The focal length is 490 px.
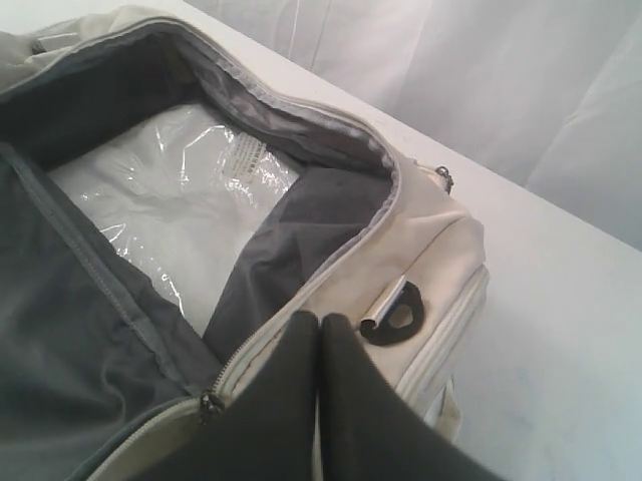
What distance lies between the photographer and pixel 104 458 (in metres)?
0.223

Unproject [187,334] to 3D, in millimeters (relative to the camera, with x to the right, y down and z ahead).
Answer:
(-85, 74, 317)

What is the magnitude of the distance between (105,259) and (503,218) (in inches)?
19.66

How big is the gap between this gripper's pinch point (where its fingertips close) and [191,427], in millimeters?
151

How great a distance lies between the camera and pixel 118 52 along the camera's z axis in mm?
451

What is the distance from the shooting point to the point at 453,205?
361mm

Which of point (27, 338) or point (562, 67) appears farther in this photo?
point (562, 67)

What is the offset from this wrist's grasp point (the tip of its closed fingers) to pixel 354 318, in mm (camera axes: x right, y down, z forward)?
(21, 27, 174)

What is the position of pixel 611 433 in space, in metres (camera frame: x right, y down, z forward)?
(0.277, 0.204, 0.474)

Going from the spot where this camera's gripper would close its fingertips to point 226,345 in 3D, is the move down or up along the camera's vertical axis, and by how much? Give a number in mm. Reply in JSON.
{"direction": "down", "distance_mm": 48}

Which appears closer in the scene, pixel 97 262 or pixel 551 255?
pixel 97 262

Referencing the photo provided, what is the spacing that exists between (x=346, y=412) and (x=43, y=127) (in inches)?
17.21

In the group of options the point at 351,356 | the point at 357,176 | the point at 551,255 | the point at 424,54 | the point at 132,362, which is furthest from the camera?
the point at 424,54

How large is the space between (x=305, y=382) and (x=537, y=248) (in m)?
0.615

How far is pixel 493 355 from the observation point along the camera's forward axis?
50.6 centimetres

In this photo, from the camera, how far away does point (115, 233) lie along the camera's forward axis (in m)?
0.413

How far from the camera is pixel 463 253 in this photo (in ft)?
1.092

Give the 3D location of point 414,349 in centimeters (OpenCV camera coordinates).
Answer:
(5.2, 7.2, 27.5)

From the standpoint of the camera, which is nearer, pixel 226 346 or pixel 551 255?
pixel 226 346

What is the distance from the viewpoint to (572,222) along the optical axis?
2.249 ft

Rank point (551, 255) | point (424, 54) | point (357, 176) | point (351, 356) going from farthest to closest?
point (424, 54) > point (551, 255) > point (357, 176) > point (351, 356)

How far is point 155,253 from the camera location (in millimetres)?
407

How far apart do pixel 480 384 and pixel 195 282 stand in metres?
0.289

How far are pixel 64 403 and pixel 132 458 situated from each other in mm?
101

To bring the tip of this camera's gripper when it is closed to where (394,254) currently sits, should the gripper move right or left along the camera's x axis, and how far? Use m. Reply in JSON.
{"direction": "right", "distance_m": 0.050}

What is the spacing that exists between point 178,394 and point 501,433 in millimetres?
314

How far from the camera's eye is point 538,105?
0.713m
